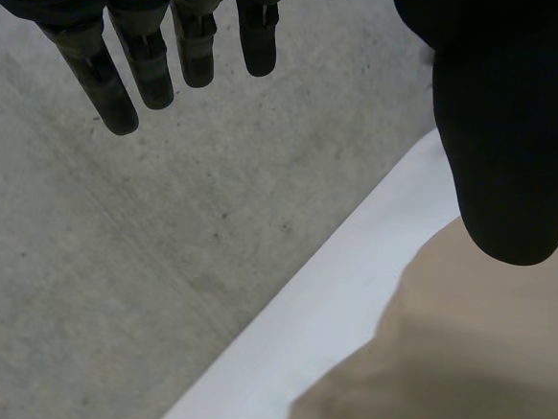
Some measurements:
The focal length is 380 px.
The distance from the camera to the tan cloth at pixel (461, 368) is 9.7 inches.
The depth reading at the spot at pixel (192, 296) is 24.2 inches.
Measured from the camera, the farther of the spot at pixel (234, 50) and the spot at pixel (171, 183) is the spot at pixel (234, 50).
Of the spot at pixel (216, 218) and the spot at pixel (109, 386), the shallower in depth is the spot at pixel (109, 386).
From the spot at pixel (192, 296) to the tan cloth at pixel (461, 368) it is 17.9 inches.
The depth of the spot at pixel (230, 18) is 29.9 inches.
